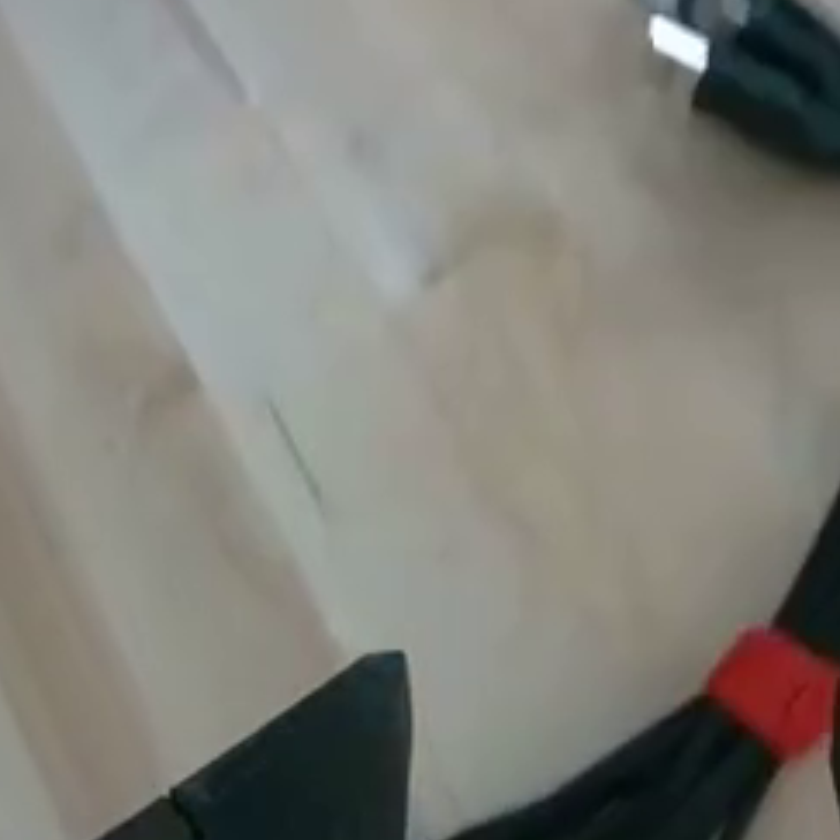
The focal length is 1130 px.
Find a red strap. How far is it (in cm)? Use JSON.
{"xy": [776, 682], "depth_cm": 18.7}
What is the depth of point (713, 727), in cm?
19.0
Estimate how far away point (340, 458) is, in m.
0.245
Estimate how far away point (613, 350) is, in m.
0.236
